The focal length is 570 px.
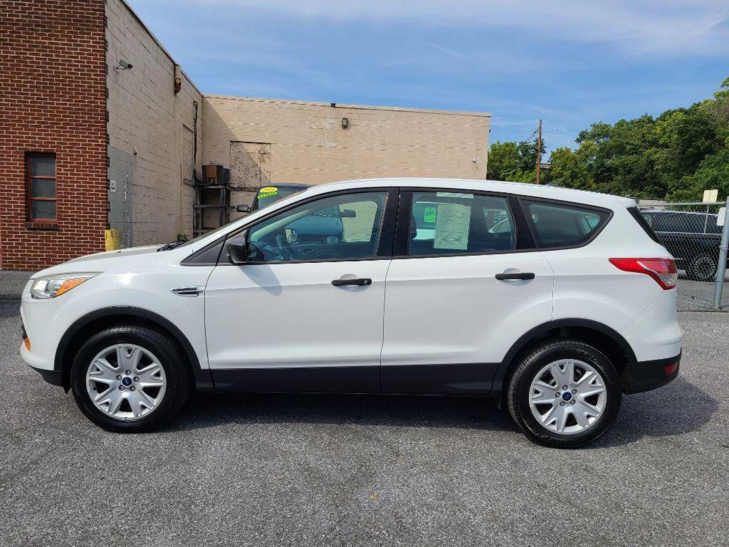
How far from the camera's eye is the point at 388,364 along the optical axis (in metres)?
3.78

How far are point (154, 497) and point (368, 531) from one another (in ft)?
3.85

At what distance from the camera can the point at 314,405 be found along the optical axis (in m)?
4.50

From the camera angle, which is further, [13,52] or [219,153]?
[219,153]

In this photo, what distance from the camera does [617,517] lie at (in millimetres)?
2977

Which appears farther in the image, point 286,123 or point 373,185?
point 286,123

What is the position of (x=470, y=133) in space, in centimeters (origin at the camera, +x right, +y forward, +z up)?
(445, 2409, 588)

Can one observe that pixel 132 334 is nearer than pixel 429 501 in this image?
No

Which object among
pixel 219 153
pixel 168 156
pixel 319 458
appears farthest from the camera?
pixel 219 153

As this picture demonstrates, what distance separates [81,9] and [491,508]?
488 inches

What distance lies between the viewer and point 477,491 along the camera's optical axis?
3.21 metres

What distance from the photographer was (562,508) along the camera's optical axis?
3.04 metres

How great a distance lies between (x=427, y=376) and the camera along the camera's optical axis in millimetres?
3807

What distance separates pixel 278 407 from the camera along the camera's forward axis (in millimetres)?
4426

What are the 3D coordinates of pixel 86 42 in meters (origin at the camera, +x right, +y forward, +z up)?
(-5.64, 11.60, 4.69)

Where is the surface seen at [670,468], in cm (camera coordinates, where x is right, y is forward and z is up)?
(191, 357, -122)

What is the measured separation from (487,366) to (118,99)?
11.7m

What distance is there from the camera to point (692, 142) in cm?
4272

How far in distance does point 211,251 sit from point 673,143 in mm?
50228

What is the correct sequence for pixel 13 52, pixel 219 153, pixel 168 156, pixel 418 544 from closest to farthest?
pixel 418 544 < pixel 13 52 < pixel 168 156 < pixel 219 153

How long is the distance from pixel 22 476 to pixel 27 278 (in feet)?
28.7

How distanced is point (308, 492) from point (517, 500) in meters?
1.14

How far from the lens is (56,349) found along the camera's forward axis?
3828 millimetres
